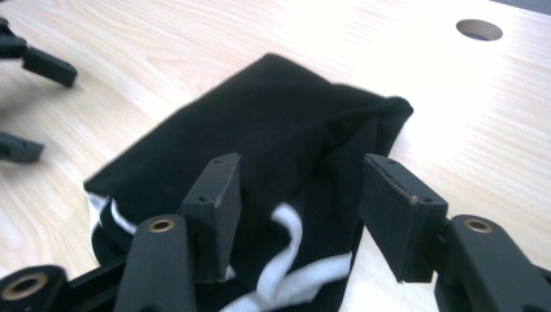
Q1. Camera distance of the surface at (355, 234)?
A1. About 7.1 in from the camera.

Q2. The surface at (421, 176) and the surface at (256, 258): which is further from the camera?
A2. I think the surface at (421, 176).

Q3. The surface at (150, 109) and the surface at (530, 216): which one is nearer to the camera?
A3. Going with the surface at (530, 216).

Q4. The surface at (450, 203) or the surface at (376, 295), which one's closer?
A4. The surface at (376, 295) is the nearer one.

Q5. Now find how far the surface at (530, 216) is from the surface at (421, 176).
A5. Best guess: 2.8 in.

